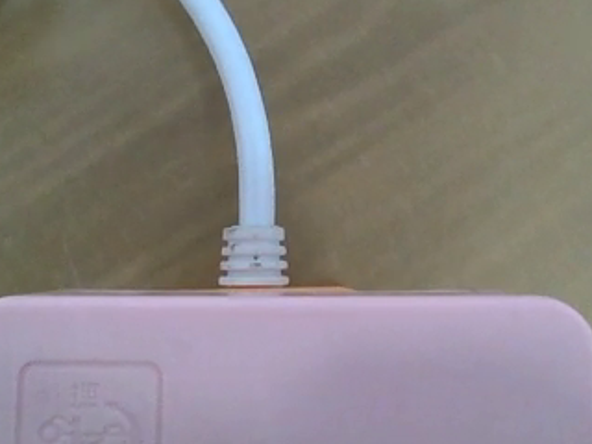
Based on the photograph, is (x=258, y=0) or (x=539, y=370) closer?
(x=539, y=370)

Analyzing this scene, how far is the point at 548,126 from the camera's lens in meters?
0.16

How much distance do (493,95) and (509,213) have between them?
0.03 metres

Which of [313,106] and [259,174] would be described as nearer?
[259,174]

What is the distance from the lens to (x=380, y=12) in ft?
0.52

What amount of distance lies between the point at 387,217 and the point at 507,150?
0.03m

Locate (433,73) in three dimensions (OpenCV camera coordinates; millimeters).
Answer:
(30, -33, 158)

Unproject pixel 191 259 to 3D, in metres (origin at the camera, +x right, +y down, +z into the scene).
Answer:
(-0.022, 0.008, 0.151)

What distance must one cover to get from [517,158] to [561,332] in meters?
0.09

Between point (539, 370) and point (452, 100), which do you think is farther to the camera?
point (452, 100)

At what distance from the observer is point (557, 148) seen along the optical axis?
0.16 meters

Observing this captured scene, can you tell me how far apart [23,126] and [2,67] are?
1.4 cm

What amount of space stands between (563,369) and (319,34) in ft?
0.34

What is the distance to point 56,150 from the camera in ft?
0.49

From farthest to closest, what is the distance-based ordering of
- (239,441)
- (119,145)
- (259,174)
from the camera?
(119,145)
(259,174)
(239,441)

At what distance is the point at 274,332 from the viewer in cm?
7.2

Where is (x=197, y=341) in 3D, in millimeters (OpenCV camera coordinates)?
(-10, 12, 71)

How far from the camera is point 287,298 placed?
0.07 metres

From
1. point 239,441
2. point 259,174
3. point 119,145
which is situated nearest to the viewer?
point 239,441

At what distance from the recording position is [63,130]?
151 mm

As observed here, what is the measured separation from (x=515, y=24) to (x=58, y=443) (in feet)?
0.43

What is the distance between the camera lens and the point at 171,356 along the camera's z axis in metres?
0.07

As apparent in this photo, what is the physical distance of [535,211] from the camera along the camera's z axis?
156mm
